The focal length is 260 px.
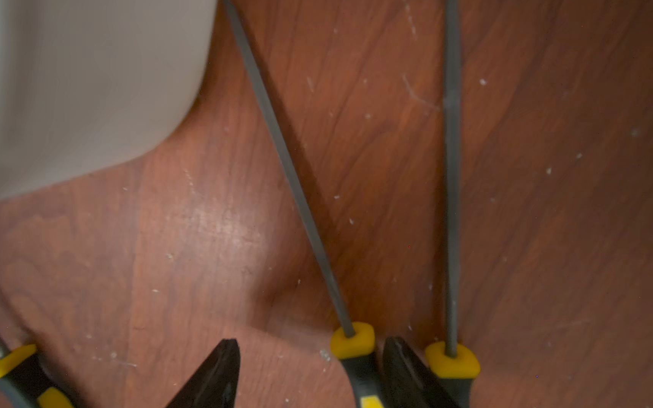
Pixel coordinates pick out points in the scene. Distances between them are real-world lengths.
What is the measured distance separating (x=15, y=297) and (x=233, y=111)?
131 mm

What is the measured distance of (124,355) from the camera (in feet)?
0.372

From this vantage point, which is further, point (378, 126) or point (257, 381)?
point (257, 381)

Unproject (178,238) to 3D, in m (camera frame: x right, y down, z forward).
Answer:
(-0.057, 0.013, 0.096)

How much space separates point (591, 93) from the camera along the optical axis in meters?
0.079

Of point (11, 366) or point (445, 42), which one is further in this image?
point (11, 366)

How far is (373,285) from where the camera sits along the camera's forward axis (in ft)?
0.319

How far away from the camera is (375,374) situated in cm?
9.8

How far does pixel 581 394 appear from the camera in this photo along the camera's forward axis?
0.107 m

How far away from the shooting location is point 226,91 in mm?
82

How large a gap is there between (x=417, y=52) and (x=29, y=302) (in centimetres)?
18.3

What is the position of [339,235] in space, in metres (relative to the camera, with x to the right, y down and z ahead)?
(0.005, 0.011, 0.093)

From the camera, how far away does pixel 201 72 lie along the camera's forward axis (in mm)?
80

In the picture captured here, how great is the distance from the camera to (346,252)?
94 millimetres

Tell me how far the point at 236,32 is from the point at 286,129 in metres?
0.030

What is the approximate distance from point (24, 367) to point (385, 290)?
16.6 cm

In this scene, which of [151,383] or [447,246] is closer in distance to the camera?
[447,246]

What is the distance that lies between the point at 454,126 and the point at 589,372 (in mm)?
108

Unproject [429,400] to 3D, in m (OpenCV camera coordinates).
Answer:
(0.026, 0.046, 0.064)

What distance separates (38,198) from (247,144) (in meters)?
0.088

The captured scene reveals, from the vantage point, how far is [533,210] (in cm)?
8.8
